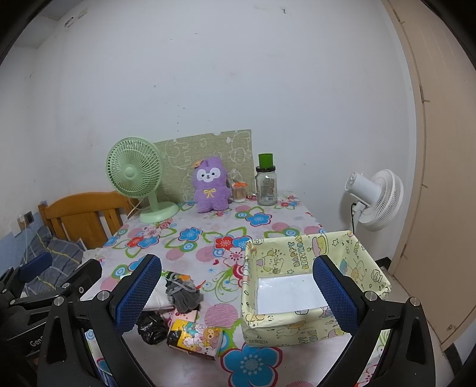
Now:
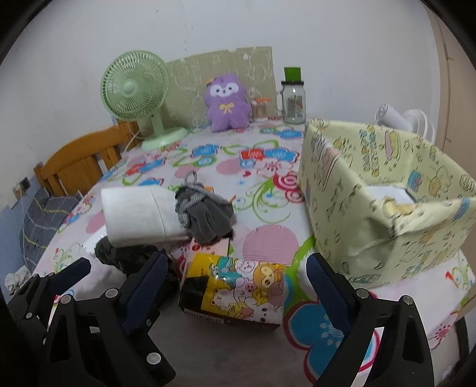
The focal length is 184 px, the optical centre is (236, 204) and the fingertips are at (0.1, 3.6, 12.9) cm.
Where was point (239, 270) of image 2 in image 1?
[196, 329]
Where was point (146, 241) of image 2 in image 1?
[149, 309]
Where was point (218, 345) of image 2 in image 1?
[186, 364]
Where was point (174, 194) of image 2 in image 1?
[165, 283]
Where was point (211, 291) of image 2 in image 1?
[182, 338]
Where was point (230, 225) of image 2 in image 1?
[197, 303]
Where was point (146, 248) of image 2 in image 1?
[149, 312]
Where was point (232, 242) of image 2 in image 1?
[199, 312]
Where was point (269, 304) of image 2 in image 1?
[210, 346]
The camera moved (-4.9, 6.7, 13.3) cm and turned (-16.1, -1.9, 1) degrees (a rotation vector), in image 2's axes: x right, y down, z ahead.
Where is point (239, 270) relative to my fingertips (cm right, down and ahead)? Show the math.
Match in image 1: (196, 329)
Lens distortion: too large to triangulate
Depth by eye ~ 12.9 cm
Right of the camera ~ 0.2 cm
Down from the camera ~ 4.9 cm
Offset = (right, down, depth) - fingertips = (0.2, 4.9, 12.9) - (0.1, 3.6, 12.9) = (0.1, 1.3, 0.0) cm
Between the fingers? maybe
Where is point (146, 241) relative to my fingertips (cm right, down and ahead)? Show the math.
Match in image 1: (149, 309)
Lens distortion: too large to triangulate
Depth by eye ~ 15.2 cm
Right of the camera ~ -8.3 cm
Down from the camera ~ 3.5 cm
Offset = (right, down, depth) - fingertips = (-8.3, 3.5, 15.2) - (0.1, 3.6, 12.9) = (-8.4, -0.1, 2.3) cm
Between the fingers? no
